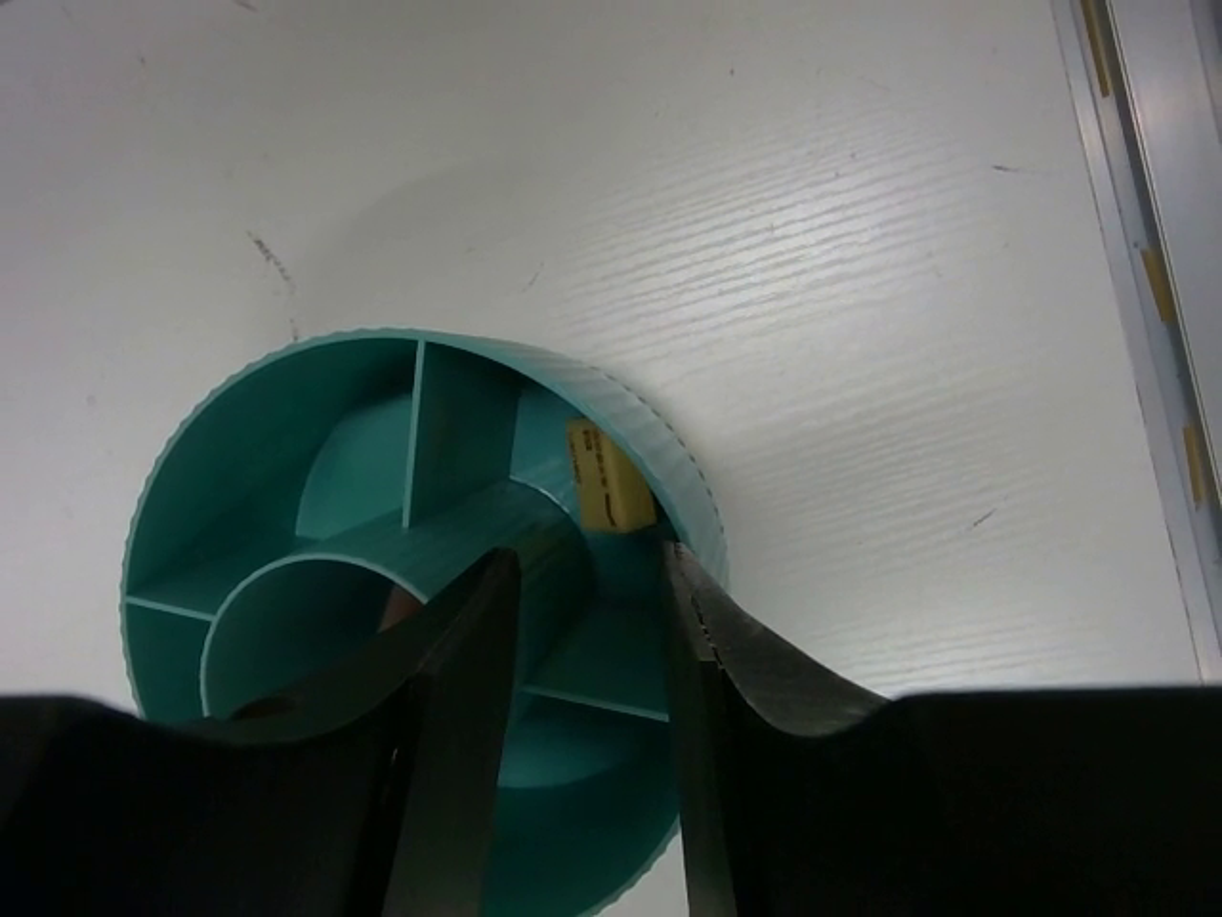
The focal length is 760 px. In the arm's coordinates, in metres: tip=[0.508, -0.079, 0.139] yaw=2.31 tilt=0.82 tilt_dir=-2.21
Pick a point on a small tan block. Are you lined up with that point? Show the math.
Small tan block: at (608, 480)
Spot straight below the gripper: (640, 519)
Error right in the image ≈ -0.008 m
Error up in the image ≈ 0.010 m
Image right, in the arm's axes = (cos(yaw), sin(yaw)) = (cos(2.31), sin(2.31)) = (-0.674, 0.739)
Image up, in the arm's axes = (-sin(yaw), cos(yaw)) = (-0.739, -0.674)
Move = error right · image right + error up · image up = -0.008 · (-0.674, 0.739) + 0.010 · (-0.739, -0.674) = (-0.002, -0.013) m
Target = tip + move = (0.508, -0.079) + (-0.002, -0.013) = (0.506, -0.092) m
Distance to move = √((-0.002)² + (-0.013)²) = 0.013 m
Lined up (within 0.02 m)? 0.013 < 0.02, so yes
